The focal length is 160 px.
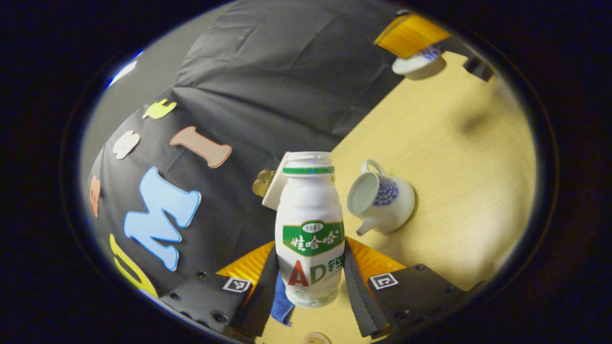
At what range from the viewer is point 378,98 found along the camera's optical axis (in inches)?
23.32

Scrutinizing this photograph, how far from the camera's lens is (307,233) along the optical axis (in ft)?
0.301

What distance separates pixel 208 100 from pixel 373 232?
1099 mm

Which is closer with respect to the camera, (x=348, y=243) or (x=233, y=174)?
(x=348, y=243)

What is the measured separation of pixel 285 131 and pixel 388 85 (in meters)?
0.608

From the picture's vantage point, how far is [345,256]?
0.104m

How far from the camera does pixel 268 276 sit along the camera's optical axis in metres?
0.076

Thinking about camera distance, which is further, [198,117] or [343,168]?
[198,117]

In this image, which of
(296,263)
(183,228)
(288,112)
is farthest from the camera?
(288,112)

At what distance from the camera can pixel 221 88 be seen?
70.1 centimetres

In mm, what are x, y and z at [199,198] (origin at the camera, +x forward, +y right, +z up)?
(472, -416, -103)

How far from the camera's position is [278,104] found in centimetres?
74.8

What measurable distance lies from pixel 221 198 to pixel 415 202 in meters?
0.599

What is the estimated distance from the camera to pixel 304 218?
0.094 m

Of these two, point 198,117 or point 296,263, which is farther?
point 198,117

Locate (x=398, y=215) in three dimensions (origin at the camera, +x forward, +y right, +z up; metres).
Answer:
(0.162, 0.110, -0.057)

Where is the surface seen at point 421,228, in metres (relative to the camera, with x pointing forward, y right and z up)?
(0.145, 0.141, -0.077)

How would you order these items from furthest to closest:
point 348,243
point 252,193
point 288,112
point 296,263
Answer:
point 288,112
point 252,193
point 348,243
point 296,263

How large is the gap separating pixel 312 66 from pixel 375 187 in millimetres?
706

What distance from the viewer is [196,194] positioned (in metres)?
0.472

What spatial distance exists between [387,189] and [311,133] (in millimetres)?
720

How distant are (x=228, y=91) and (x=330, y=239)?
101.6cm

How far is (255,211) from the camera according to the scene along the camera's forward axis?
54.9cm
